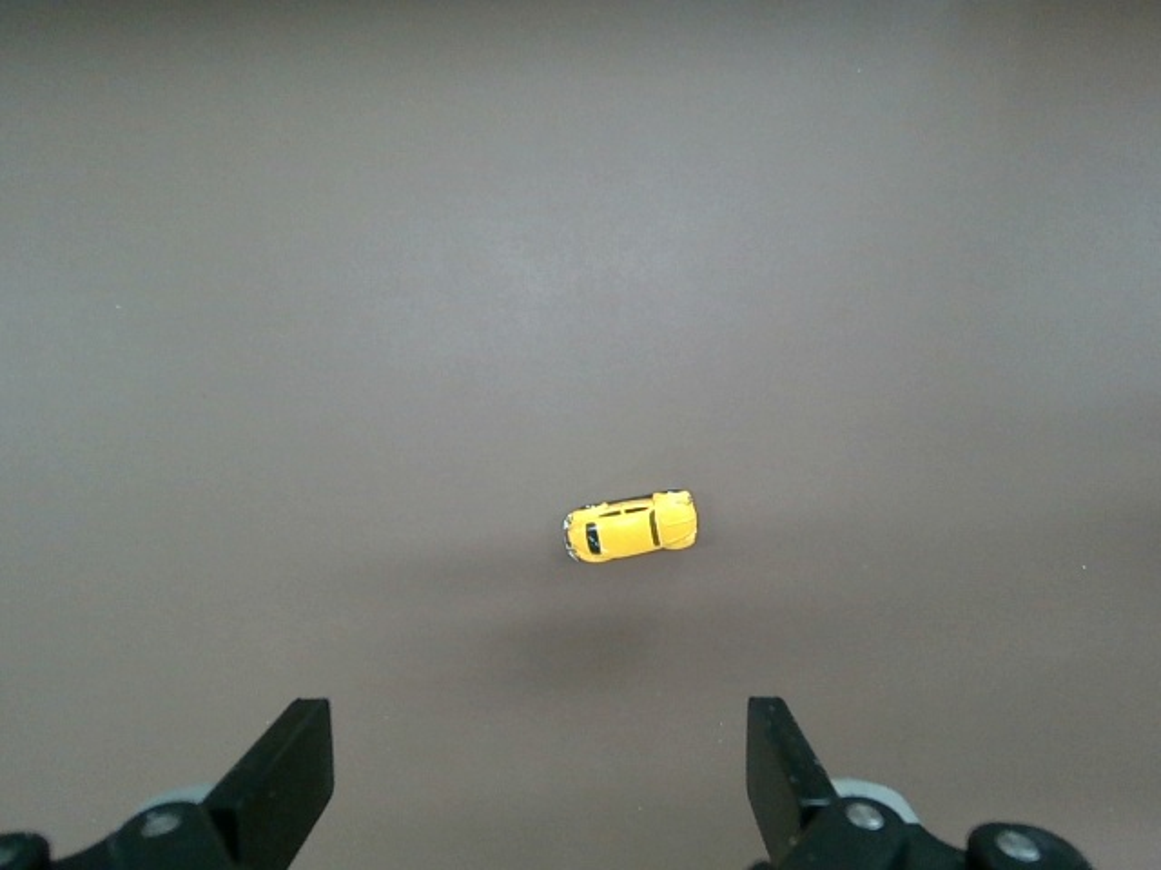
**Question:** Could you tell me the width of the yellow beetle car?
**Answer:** 44mm

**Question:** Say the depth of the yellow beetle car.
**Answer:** 563mm

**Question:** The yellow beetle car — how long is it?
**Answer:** 108mm

